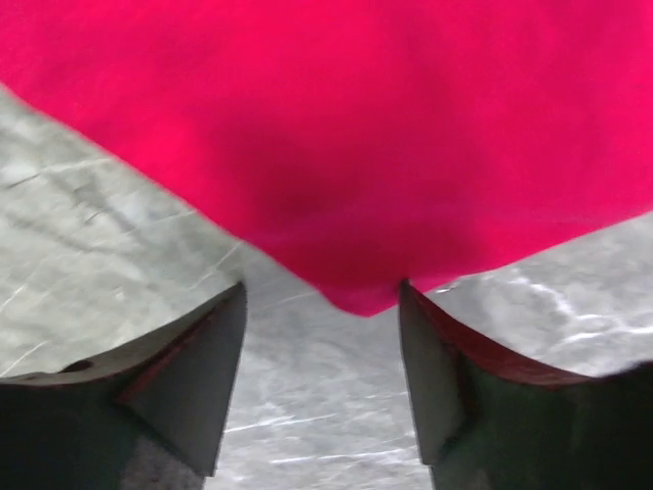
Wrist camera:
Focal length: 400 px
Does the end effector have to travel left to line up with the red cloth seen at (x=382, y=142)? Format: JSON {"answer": false}
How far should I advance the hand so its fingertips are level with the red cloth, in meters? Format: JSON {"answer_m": 0.018}
